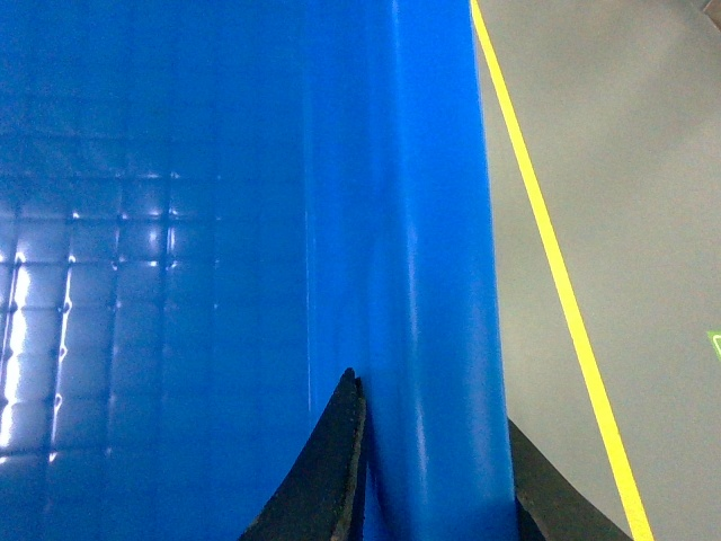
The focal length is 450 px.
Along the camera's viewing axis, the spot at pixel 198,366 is 20.4 centimetres out.
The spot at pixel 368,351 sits 9.4 centimetres from the camera.
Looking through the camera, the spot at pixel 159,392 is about 19.9 centimetres away.
